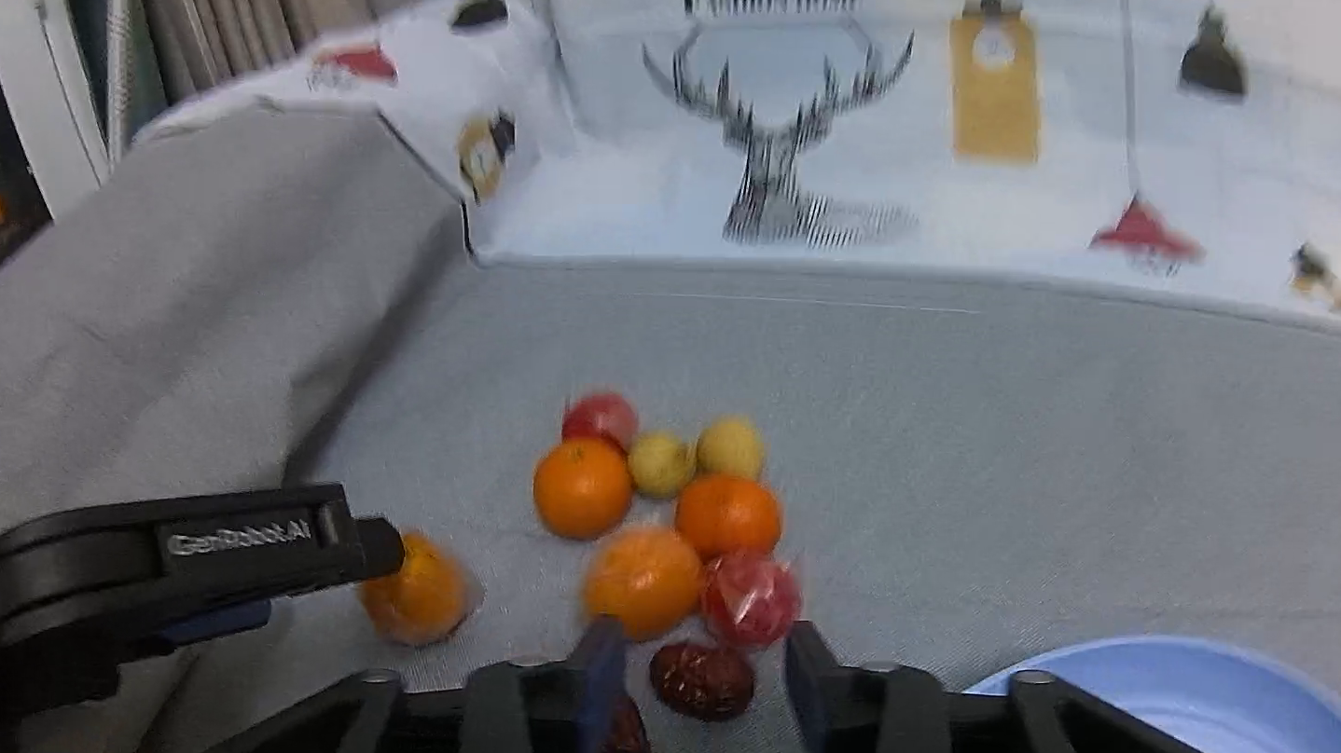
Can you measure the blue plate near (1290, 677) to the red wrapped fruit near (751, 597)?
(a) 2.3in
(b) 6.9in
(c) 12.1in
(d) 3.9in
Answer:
(b) 6.9in
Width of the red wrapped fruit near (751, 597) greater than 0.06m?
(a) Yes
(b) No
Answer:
(b) No
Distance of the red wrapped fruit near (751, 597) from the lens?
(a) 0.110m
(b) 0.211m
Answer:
(b) 0.211m
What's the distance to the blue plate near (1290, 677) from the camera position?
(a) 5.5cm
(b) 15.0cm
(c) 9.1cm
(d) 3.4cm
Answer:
(b) 15.0cm
